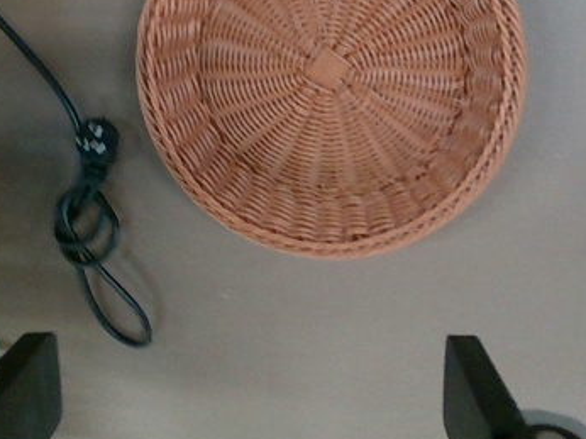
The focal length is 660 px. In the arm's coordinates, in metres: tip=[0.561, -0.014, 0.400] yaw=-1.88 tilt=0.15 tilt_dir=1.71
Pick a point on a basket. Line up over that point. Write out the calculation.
Basket: at (334, 61)
Going straight down, the gripper lands at: (352, 91)
Offset right in the image ~ -0.015 m
Offset up in the image ~ 0.024 m
Image right, in the arm's axes = (cos(yaw), sin(yaw)) = (cos(-1.88), sin(-1.88)) = (-0.304, -0.953)
Image up, in the arm's axes = (-sin(yaw), cos(yaw)) = (0.953, -0.304)
Move = offset right * image right + offset up * image up = -0.015 * (-0.304, -0.953) + 0.024 * (0.953, -0.304) = (0.027, 0.007) m
Target = tip + move = (0.561, -0.014) + (0.027, 0.007) = (0.588, -0.007) m
Length of the move = sqrt(0.027**2 + 0.007**2) = 0.028 m
Lined up to begin with (within 0.02 m)? 0.028 >= 0.02, so no
